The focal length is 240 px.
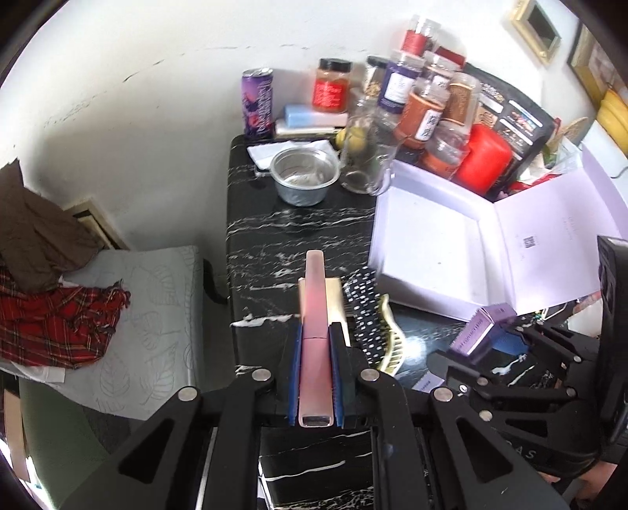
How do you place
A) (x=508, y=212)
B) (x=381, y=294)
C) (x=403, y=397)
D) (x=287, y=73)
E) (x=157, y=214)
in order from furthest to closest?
(x=157, y=214) > (x=287, y=73) > (x=508, y=212) > (x=381, y=294) > (x=403, y=397)

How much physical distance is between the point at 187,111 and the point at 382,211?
42.2 centimetres

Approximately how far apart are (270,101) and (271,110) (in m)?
0.029

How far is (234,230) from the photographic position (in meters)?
0.322

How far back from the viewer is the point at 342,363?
0.285ft

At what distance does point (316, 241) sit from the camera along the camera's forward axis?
32.8 centimetres

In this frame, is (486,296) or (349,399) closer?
(349,399)

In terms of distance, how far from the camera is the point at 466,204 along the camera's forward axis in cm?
37.3

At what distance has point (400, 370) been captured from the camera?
0.255 metres

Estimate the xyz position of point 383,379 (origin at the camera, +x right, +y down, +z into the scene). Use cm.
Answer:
(2.5, 4.0, 7.6)

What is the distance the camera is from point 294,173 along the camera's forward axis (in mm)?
368

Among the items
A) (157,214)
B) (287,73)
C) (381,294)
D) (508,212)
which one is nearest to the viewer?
(381,294)

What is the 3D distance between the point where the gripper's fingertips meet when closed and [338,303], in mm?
119

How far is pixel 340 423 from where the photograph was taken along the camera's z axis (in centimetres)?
6.8

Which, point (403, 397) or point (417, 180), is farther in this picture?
point (417, 180)

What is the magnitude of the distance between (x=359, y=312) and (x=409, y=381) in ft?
0.388

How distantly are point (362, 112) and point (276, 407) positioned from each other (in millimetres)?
480

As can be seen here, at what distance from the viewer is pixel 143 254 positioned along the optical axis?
0.578 meters

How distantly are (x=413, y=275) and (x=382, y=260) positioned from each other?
0.275 feet

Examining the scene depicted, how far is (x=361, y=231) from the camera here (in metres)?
0.345

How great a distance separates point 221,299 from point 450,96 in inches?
39.18

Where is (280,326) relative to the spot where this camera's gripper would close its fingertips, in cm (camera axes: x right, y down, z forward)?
(-3.6, 3.5, 13.6)

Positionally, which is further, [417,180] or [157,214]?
[157,214]

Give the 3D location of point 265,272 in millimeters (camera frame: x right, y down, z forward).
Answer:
(-60, 9, 296)

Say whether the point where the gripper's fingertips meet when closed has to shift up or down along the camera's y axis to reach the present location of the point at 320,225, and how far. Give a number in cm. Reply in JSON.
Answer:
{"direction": "up", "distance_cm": 9.2}

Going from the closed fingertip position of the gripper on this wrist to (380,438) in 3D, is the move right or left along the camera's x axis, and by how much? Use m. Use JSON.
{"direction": "right", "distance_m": 0.019}

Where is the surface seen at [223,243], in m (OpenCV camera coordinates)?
(-0.299, -0.072, 0.764)
